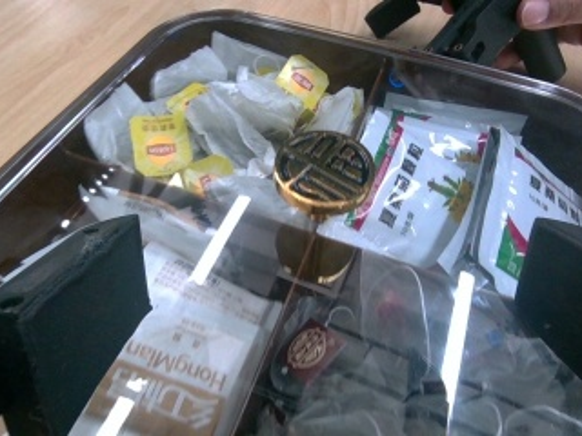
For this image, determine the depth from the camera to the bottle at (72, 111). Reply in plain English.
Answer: This image doesn't seem to have a bottle in it.
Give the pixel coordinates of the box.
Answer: (415, 175)
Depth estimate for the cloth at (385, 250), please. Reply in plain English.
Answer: I don't see any cloth in this image.
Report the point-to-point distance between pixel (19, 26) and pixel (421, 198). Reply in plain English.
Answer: It's about 14.2 inches.
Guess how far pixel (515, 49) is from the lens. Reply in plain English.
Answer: It's about 11.3 inches away.
